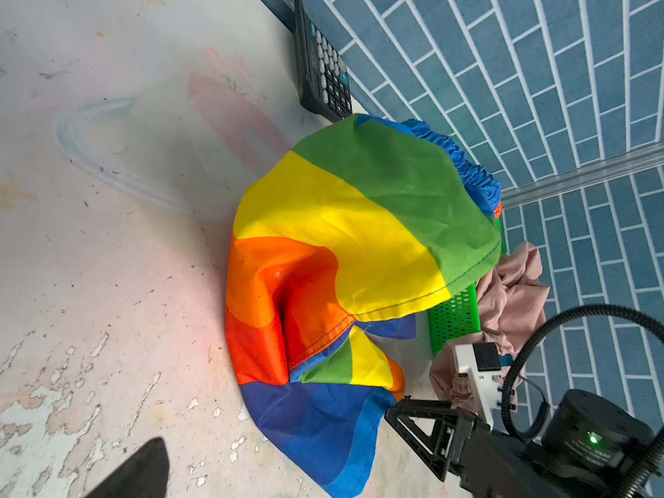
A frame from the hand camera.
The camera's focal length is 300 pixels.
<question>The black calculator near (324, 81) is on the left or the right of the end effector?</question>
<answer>right</answer>
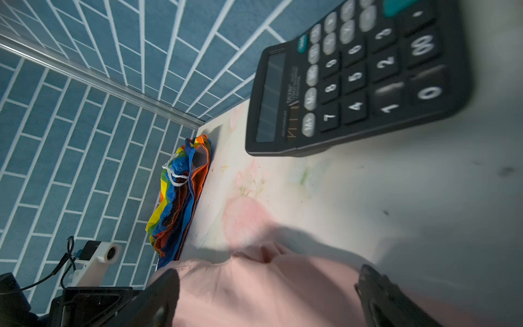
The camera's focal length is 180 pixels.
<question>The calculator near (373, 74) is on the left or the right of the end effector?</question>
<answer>right</answer>
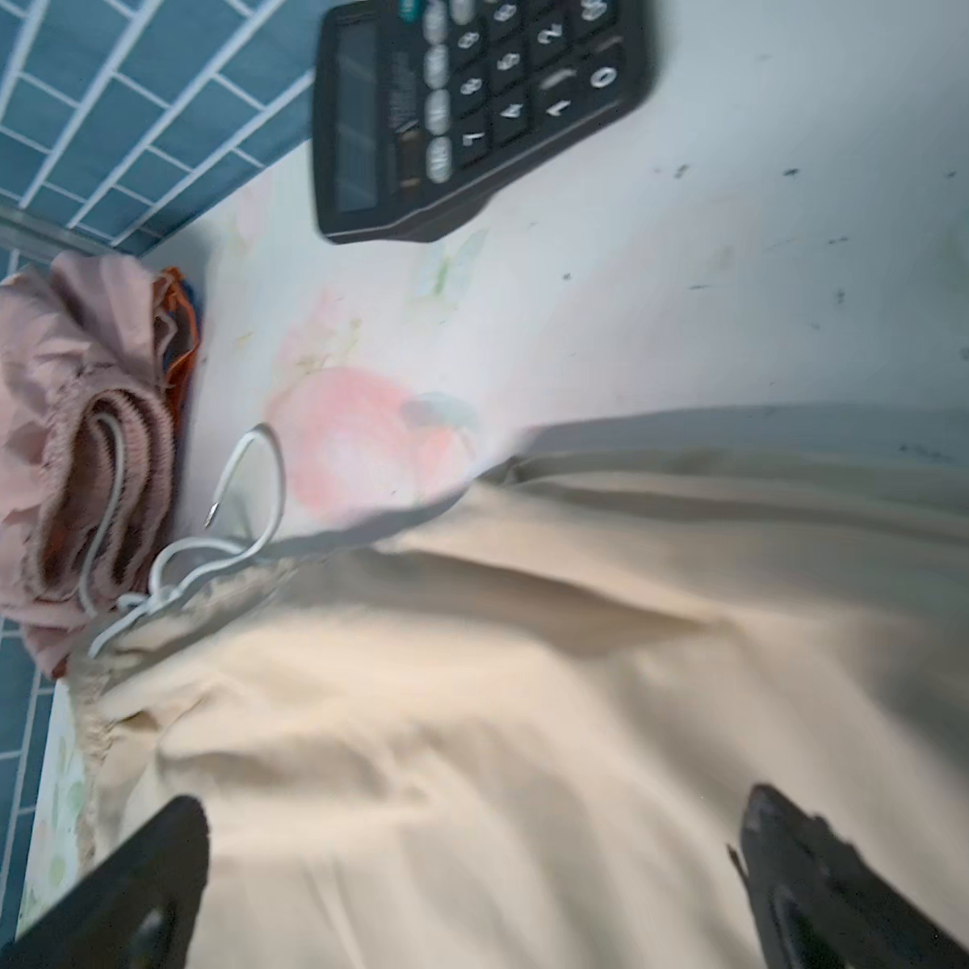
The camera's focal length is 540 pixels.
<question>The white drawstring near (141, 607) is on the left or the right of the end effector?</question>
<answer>left</answer>
